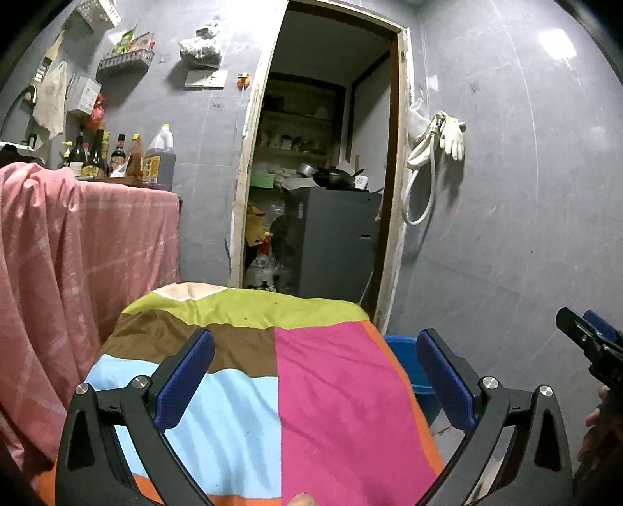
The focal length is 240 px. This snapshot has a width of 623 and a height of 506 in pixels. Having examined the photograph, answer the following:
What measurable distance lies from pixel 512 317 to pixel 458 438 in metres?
0.49

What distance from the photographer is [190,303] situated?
0.43 meters

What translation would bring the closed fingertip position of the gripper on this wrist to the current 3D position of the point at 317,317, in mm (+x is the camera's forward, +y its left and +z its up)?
(328, -9, -73)

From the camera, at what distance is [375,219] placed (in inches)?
56.84

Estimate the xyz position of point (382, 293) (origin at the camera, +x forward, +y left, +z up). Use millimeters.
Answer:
(1150, -347, -156)

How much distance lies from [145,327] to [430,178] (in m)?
1.13

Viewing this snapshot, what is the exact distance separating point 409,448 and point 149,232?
2.096 feet

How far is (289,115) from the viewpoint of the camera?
195.8 centimetres

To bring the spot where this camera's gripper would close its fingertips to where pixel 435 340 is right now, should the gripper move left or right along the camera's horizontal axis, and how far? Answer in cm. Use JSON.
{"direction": "right", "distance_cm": 5.6}

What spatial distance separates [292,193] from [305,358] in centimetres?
142.7

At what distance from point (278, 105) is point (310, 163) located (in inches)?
26.68

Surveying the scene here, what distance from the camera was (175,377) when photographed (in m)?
0.07

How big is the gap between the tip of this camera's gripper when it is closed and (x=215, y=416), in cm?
16.8

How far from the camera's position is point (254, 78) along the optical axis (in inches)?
28.91

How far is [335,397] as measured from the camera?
0.25m

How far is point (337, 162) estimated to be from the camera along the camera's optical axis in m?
2.10

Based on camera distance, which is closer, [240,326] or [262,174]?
[240,326]

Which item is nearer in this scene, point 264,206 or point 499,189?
point 499,189

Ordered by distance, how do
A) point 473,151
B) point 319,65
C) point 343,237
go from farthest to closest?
point 319,65
point 343,237
point 473,151

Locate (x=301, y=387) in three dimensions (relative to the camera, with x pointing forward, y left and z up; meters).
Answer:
(0.261, 0.014, -0.151)

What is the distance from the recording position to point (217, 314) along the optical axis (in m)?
0.43

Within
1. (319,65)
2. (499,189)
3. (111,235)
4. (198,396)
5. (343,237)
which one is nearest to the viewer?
(198,396)

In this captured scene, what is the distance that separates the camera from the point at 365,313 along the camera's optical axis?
472 mm

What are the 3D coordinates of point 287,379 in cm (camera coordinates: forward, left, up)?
(27.2, 3.2, -14.6)

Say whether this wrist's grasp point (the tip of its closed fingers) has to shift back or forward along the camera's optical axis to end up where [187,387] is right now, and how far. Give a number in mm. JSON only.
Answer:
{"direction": "back", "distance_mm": 54}

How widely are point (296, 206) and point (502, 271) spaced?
3.952ft
